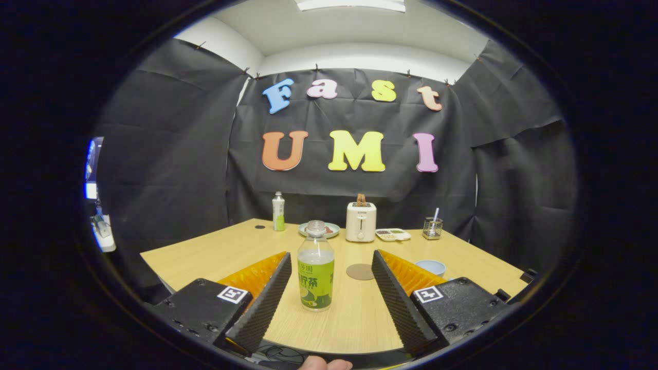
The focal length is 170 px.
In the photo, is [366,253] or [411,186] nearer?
[366,253]

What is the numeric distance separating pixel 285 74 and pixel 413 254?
1.58 metres

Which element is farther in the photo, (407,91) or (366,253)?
(407,91)

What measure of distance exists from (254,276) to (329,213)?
2.864 feet

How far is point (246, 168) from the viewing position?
934mm

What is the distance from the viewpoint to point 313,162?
38.79 inches

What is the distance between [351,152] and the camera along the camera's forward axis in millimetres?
987

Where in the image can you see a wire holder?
(433, 228)

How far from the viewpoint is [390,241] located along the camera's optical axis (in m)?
0.65

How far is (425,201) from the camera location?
3.119 feet

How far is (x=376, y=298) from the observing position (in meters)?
0.27

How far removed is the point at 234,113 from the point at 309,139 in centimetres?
60.7

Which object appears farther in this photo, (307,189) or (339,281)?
(307,189)

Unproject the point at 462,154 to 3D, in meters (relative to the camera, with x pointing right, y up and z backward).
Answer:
(0.960, 0.289, -0.922)

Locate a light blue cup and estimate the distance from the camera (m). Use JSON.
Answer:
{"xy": [432, 266], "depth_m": 0.260}

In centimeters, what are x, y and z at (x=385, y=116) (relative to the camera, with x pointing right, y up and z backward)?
(34.6, 55.0, -97.8)

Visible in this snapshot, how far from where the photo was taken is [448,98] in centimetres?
92.8

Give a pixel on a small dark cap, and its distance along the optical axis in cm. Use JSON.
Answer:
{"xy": [260, 226], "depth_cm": 77.8}

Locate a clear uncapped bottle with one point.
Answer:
[315,270]

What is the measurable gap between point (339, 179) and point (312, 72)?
3.372 feet

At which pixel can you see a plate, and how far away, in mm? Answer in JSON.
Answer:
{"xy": [333, 233], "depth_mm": 706}

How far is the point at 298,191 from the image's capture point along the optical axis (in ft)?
3.18

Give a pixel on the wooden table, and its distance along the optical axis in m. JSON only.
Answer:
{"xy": [205, 252], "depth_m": 0.373}
